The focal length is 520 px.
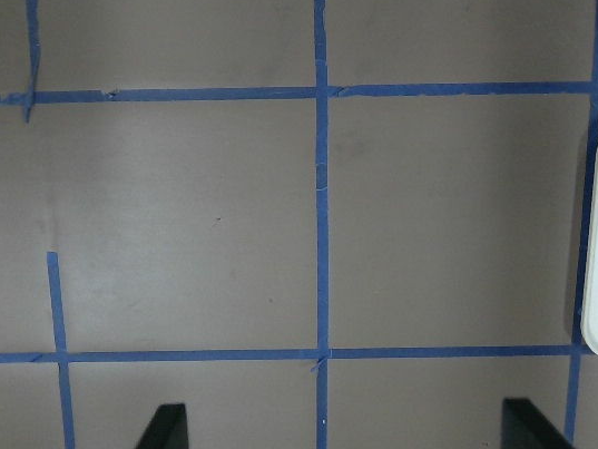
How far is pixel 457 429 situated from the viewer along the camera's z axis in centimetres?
50.1

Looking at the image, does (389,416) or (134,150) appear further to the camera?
(389,416)

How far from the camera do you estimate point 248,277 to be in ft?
1.569

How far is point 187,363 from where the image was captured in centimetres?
49.2

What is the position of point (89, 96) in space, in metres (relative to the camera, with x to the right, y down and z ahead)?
(-0.182, -0.111, 0.451)

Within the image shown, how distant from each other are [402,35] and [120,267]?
32.5 cm

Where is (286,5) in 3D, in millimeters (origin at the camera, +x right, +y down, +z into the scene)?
(-10, -186, 439)

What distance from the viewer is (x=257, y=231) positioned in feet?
1.546

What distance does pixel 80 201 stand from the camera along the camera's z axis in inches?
18.38

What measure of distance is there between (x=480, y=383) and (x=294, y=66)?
0.342 metres

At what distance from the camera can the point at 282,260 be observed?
1.560 feet

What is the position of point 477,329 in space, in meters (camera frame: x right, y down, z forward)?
(0.167, 0.098, 0.485)

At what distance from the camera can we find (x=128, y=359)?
0.492 metres

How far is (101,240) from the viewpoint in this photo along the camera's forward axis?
0.473 meters

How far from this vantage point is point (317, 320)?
1.590 feet

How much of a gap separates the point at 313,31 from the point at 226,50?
0.250 feet

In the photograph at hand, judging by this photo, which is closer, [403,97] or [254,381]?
[403,97]

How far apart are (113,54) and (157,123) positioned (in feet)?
0.224

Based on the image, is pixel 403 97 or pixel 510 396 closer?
pixel 403 97

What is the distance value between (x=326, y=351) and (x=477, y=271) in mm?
158

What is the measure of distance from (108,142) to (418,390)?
1.203 ft
